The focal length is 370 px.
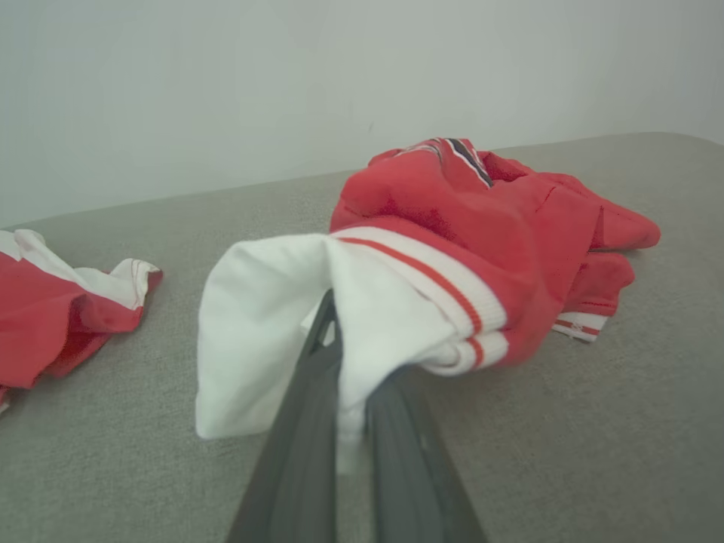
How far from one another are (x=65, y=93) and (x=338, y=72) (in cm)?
37.5

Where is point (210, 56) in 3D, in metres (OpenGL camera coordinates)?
(-0.204, 0.292, -0.486)

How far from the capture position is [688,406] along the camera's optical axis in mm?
193

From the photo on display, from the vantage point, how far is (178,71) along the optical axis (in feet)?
1.582

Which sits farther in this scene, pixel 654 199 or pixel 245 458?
pixel 654 199

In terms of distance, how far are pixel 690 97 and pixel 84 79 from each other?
3.633 feet

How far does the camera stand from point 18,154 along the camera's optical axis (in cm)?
46.4

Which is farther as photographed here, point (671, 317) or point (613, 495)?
point (671, 317)

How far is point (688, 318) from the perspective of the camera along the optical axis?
23.7cm

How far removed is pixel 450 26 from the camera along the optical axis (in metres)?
0.569

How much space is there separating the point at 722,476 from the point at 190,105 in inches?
24.77

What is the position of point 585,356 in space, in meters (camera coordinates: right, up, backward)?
(0.127, -0.049, -0.212)

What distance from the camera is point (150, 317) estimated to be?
0.745 ft

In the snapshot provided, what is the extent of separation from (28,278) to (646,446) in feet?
1.239

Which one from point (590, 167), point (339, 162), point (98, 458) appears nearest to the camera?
point (98, 458)

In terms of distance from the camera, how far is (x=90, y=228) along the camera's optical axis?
1.106 feet

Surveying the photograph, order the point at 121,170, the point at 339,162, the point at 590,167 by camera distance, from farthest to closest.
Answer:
the point at 339,162 > the point at 121,170 > the point at 590,167

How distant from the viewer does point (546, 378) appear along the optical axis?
200 millimetres

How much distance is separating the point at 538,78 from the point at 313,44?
402 mm

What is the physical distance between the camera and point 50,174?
489mm

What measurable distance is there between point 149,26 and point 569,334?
0.573 meters

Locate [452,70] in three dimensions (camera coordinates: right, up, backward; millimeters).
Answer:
(145, 323, -605)

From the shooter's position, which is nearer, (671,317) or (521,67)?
(671,317)
